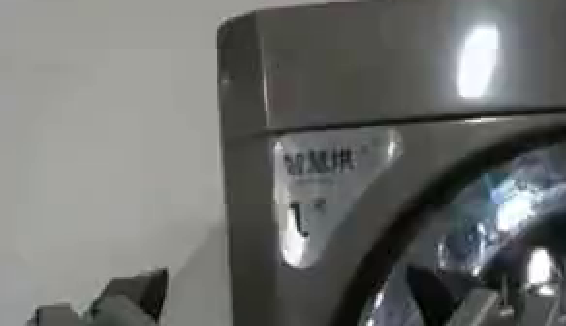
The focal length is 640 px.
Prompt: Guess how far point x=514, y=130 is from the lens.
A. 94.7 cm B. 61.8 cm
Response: B

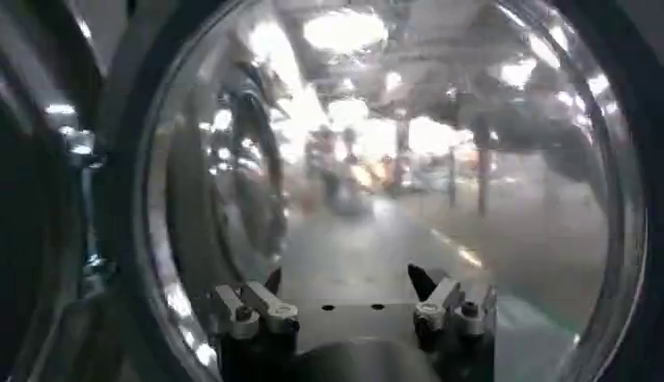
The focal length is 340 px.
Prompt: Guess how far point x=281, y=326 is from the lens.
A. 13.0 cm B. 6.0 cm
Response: A

